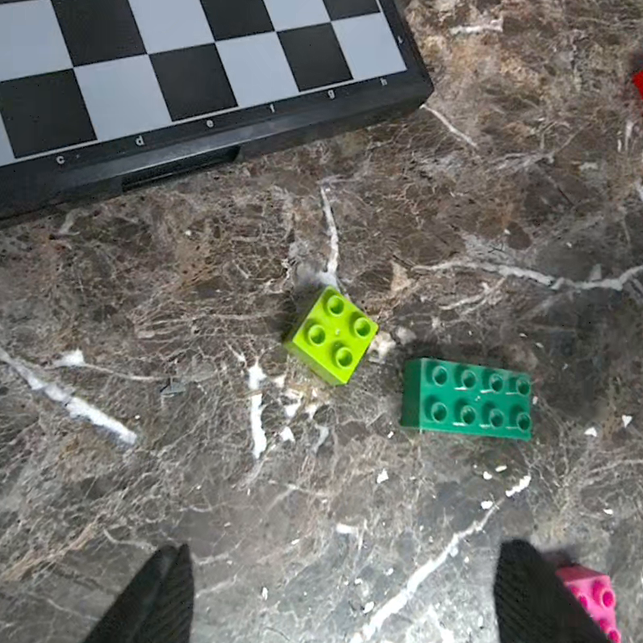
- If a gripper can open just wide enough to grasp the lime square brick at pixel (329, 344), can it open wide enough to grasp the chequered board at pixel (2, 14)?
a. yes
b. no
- b.
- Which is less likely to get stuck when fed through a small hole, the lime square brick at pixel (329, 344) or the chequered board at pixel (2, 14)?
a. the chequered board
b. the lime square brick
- b.
